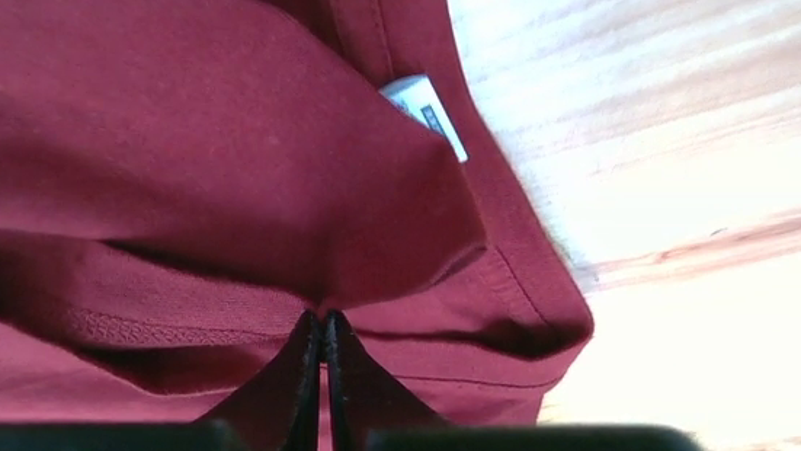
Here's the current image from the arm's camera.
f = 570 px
- Find: distance between gripper tips and the red cloth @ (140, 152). Answer in a sentence.
- The gap between the jaw tips and the red cloth is about 6.6 cm.
- Find: distance between gripper tips and the small white label. Answer in a sentence.
- The gap between the jaw tips and the small white label is about 6.2 cm.
